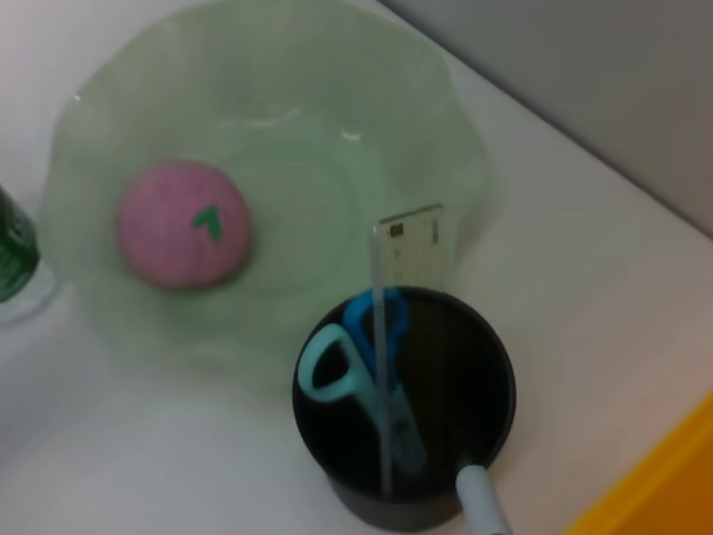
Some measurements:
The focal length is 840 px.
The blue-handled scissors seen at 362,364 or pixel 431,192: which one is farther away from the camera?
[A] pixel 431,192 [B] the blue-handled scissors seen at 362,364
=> [A] pixel 431,192
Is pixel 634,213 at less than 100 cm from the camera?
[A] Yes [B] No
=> [A] Yes
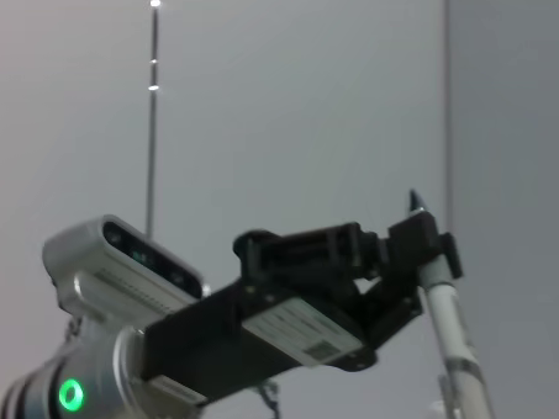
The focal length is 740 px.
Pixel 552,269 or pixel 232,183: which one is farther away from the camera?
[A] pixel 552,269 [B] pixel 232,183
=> [B] pixel 232,183
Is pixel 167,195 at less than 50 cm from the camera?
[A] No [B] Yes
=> [A] No
